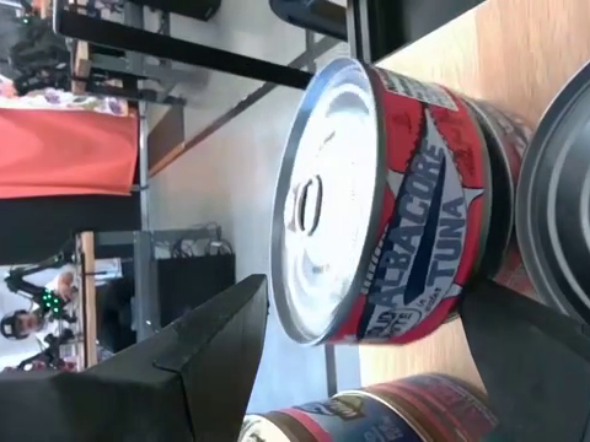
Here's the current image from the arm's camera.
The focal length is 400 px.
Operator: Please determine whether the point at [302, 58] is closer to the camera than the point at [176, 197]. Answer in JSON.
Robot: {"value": true}
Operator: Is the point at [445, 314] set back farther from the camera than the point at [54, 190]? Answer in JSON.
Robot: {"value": false}
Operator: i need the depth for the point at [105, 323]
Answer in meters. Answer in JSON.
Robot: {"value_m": 2.92}
